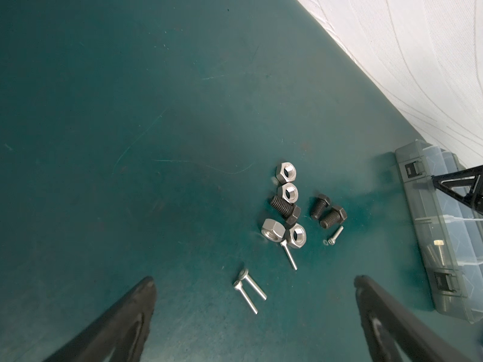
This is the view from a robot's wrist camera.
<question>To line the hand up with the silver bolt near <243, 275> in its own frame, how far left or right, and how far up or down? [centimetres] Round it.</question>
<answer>left: 1cm / down: 8cm</answer>
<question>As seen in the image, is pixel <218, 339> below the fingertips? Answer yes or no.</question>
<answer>yes</answer>
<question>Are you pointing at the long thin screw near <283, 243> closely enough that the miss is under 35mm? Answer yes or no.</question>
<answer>no</answer>
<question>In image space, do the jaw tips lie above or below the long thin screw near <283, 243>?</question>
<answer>below</answer>
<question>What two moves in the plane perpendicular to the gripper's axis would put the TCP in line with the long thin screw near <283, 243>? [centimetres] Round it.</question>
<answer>right: 4cm / down: 8cm</answer>
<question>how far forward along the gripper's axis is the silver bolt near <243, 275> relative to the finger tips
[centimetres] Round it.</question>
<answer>7cm</answer>
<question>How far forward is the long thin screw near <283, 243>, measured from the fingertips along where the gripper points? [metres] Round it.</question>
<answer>0.11m</answer>
